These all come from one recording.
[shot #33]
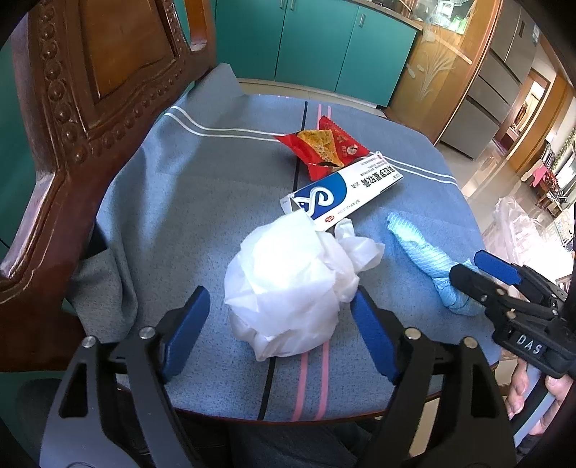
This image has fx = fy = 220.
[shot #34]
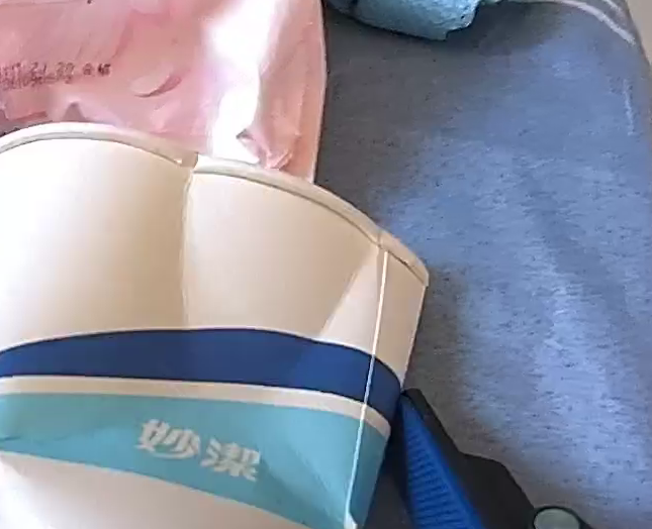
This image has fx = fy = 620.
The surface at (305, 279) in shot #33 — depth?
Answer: 3.6 inches
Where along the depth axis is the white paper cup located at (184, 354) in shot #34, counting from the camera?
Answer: 3.4 inches
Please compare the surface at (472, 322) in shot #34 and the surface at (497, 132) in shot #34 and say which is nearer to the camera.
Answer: the surface at (472, 322) in shot #34
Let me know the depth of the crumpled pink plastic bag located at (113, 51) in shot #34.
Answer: 5.3 inches
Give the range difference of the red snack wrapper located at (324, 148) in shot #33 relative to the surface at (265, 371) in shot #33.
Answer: 3.9 inches
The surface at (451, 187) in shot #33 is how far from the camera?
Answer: 9.7 inches
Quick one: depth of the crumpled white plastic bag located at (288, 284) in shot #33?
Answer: 3.6 inches
